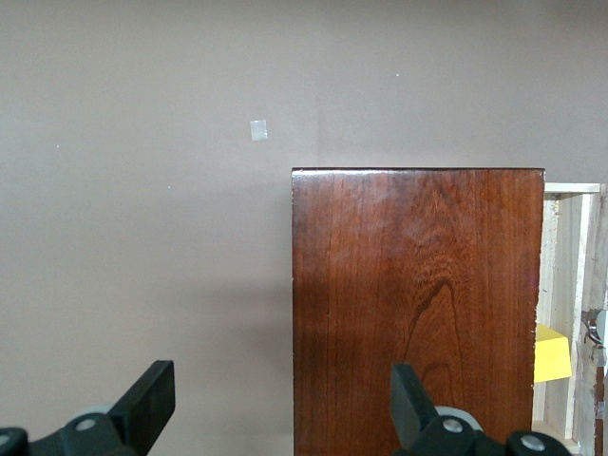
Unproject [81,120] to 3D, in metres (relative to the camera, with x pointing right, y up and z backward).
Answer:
(-0.355, 0.176, -0.574)

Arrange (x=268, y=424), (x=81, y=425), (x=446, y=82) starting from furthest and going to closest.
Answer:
(x=268, y=424) → (x=446, y=82) → (x=81, y=425)

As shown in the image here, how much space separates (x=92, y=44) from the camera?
0.564 meters

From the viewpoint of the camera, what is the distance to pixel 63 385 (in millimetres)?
611

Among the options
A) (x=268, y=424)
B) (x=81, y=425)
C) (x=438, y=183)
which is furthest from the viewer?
(x=268, y=424)

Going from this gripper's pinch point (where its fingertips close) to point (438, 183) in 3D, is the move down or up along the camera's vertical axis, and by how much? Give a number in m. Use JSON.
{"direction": "up", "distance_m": 0.111}

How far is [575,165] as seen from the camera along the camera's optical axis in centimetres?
57.7

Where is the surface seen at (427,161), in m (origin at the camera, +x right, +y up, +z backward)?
(0.189, 0.112, -0.578)

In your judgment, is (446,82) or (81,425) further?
(446,82)

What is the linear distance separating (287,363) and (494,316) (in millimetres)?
344

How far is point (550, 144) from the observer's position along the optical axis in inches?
22.63

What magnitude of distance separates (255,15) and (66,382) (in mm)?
668

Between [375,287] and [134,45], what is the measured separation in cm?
51.7

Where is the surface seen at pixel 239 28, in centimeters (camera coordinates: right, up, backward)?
(-10.3, 31.2, -56.1)

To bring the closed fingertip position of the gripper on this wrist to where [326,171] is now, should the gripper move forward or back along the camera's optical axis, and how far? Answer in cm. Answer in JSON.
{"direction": "forward", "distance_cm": 21.0}

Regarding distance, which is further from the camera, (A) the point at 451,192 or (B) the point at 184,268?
(B) the point at 184,268

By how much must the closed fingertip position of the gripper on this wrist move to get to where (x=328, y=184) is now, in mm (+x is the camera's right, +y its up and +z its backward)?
(32, 110, -209)

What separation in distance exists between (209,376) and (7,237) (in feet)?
1.305

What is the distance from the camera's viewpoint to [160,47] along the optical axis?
56.4 centimetres

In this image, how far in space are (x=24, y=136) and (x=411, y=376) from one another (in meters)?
0.687

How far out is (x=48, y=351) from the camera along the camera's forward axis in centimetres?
60.7

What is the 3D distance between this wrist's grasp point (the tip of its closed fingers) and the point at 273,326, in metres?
0.449

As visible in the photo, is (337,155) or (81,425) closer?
(81,425)

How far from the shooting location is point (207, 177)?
581 mm

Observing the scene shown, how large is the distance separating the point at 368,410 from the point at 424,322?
11.3cm

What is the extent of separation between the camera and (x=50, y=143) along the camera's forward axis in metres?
0.577

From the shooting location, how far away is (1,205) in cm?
58.6
